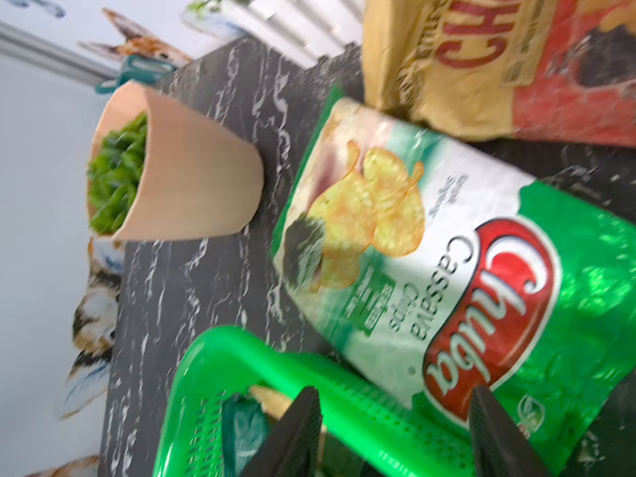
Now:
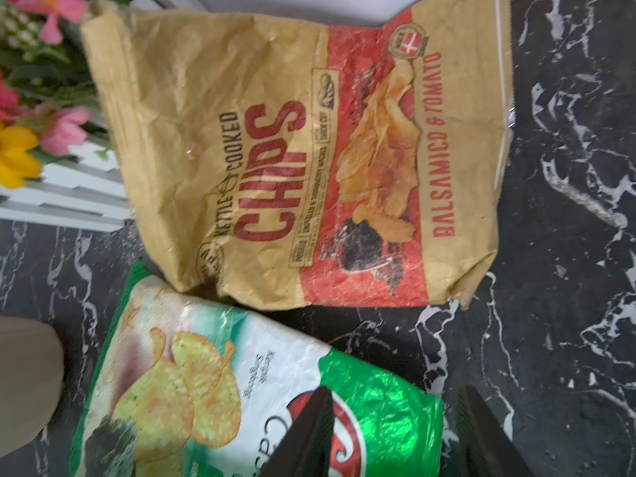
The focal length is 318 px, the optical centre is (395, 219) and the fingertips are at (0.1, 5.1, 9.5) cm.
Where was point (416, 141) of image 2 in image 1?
out of view
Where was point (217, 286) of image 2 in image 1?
[411, 111]
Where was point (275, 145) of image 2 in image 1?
out of view
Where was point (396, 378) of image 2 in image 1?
[619, 220]
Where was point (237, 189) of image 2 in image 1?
[447, 6]
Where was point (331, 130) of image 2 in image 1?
out of view
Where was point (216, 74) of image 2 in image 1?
out of view
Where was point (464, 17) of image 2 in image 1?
out of view
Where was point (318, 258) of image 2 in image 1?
[542, 75]
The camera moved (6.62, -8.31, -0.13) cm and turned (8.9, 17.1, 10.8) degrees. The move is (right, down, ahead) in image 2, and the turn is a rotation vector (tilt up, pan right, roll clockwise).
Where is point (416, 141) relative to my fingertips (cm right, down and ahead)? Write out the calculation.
Same point in image 1: out of view, so can't triangulate
Depth by eye ≈ 21.3 cm
Right of the camera ≈ 1.4 cm
Down from the camera ≈ -4.9 cm
Offset = (right, down, depth) − fingertips = (1.4, -4.9, 21.3) − (0.1, 5.1, 9.5) = (1.3, -10.0, 11.8) cm
If I closed now, would that point be between the fingertips? no
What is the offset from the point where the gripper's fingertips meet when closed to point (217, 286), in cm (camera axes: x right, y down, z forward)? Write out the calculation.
Same point in image 1: (411, 111)
Lens distortion: small, but non-square pixels can throw off triangulation
Depth by eye ≈ 24.8 cm
Right of the camera ≈ -13.9 cm
Down from the camera ≈ 4.8 cm
Offset = (right, down, depth) − fingertips = (-13.9, 4.8, 24.8) − (0.1, 5.1, 9.5) = (-14.0, -0.3, 15.3) cm
If I closed now, would that point be between the fingertips? no
